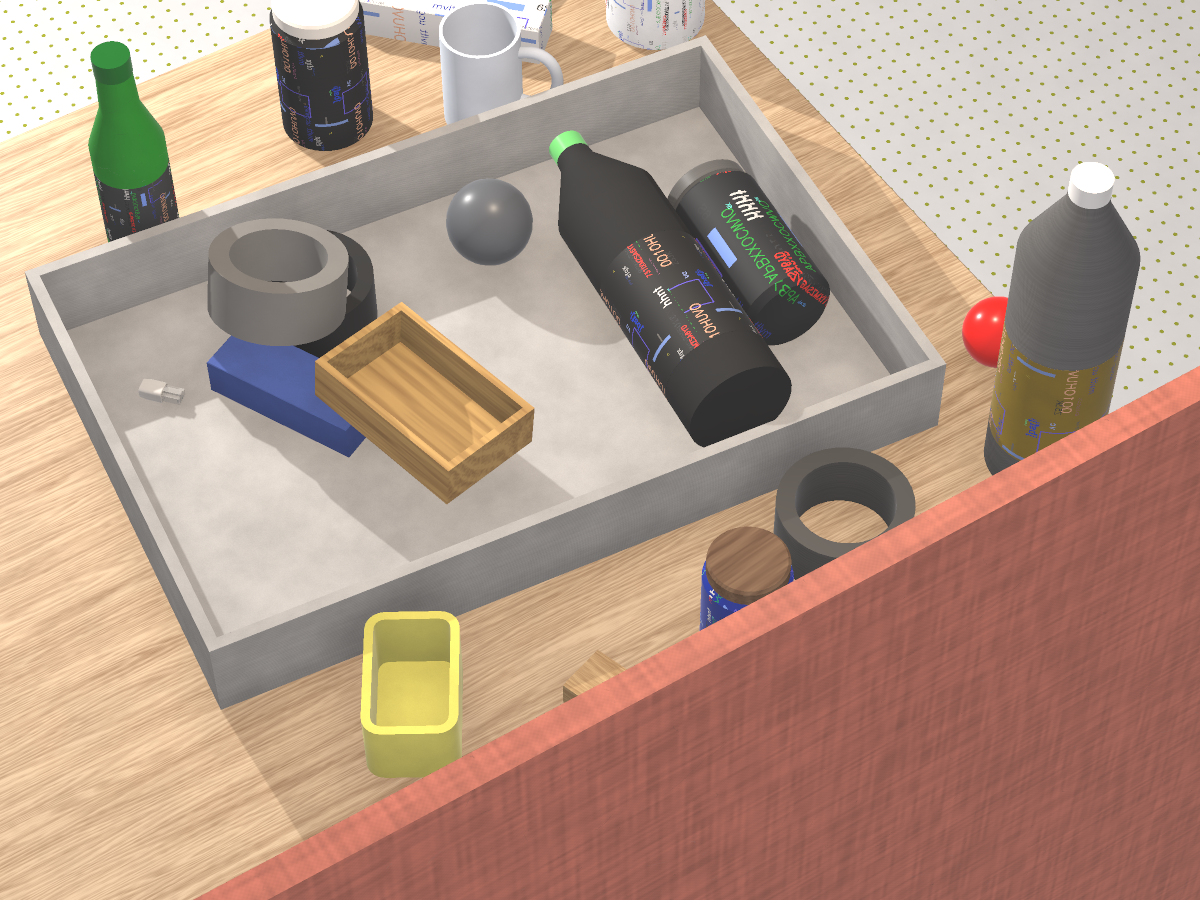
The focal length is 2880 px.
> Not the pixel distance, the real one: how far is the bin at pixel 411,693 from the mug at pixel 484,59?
1.9 ft.
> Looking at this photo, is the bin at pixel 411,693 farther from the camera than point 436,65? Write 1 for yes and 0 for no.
0
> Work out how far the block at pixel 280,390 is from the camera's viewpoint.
7.3 ft.
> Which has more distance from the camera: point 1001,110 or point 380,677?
Point 1001,110.
